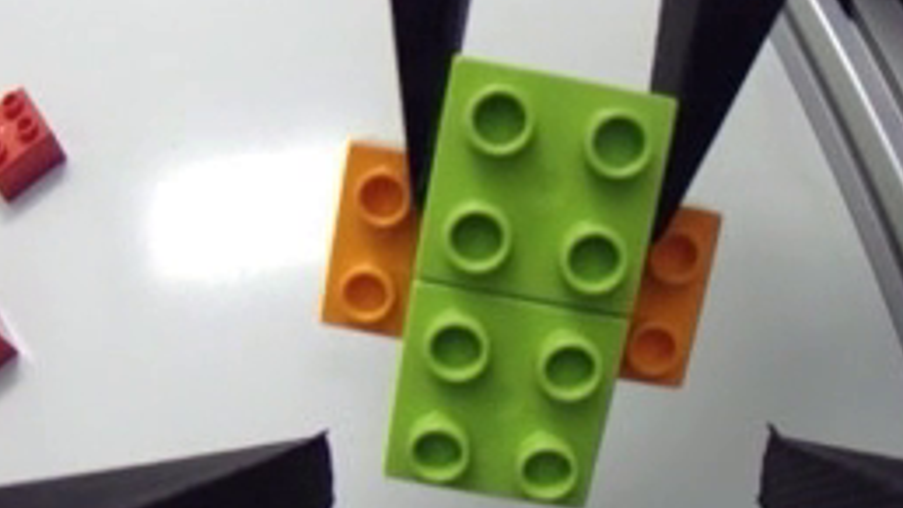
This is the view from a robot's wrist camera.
In camera coordinates, the small green brick at pixel (x=551, y=138) has a depth of 0.11 m.
To grasp the small green brick at pixel (x=551, y=138), the gripper must open about 0.03 m.
